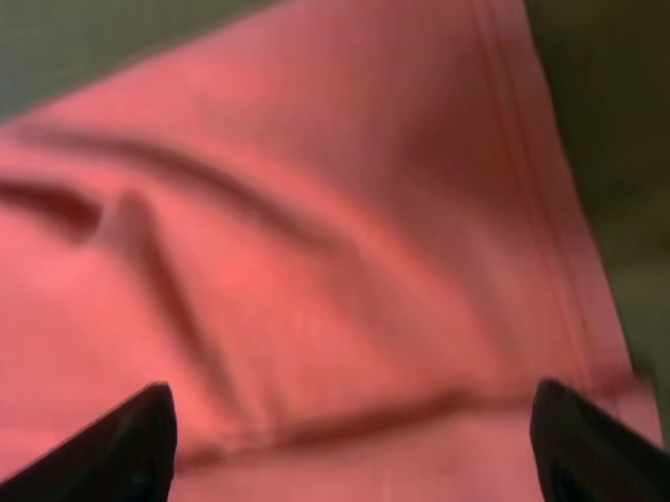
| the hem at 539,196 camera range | 18.3 centimetres |
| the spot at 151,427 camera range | 8.5 centimetres |
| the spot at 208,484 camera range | 21.3 centimetres |
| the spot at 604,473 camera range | 6.9 centimetres |
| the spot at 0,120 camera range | 23.6 centimetres |
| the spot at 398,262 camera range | 19.5 centimetres |
